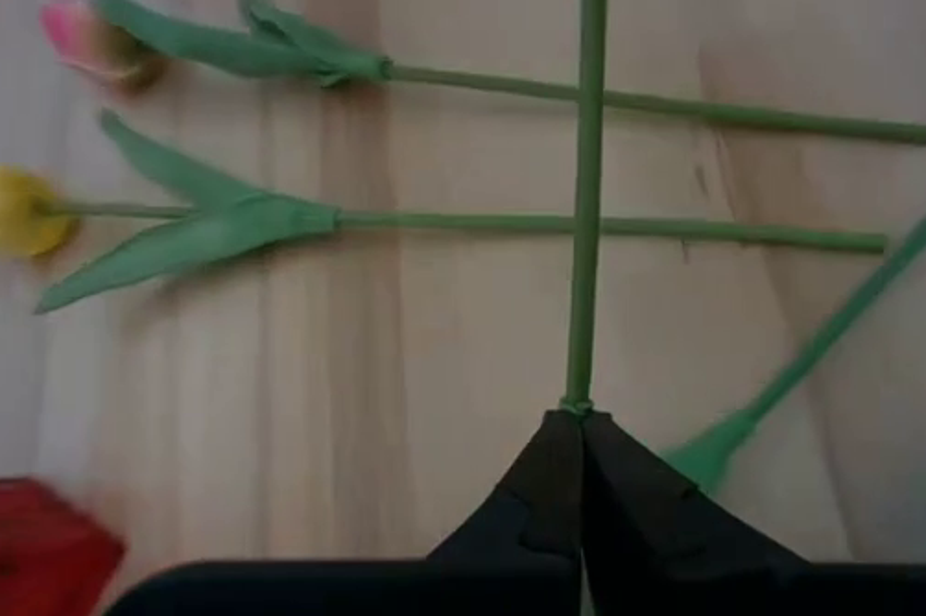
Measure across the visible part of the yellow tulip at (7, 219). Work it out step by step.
Real size ≈ 3.1 cm
Edge pixels: (7, 166), (7, 251)
Size in the image = 251 − 166 = 85 px
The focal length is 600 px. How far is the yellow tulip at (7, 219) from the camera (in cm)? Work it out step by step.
Depth = focal length × real size / size in the image = 600 × 3.1 / 85 = 21.9 cm
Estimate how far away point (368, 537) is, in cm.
17.8
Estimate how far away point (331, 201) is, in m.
0.21
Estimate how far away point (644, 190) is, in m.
0.19
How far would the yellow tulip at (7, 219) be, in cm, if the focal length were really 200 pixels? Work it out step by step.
Depth = focal length × real size / size in the image = 200 × 3.1 / 85 = 7.3 cm
